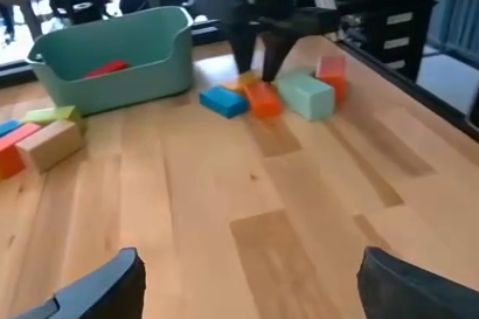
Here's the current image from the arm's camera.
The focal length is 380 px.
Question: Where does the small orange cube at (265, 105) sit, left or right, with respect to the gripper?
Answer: right

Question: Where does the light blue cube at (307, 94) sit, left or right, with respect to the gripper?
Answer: right

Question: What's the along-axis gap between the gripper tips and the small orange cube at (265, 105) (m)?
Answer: roughly 0.336m

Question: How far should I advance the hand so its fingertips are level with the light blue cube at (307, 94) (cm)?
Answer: roughly 31.1cm

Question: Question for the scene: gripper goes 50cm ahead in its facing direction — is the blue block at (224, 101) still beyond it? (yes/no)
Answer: no

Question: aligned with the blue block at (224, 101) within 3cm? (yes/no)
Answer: yes

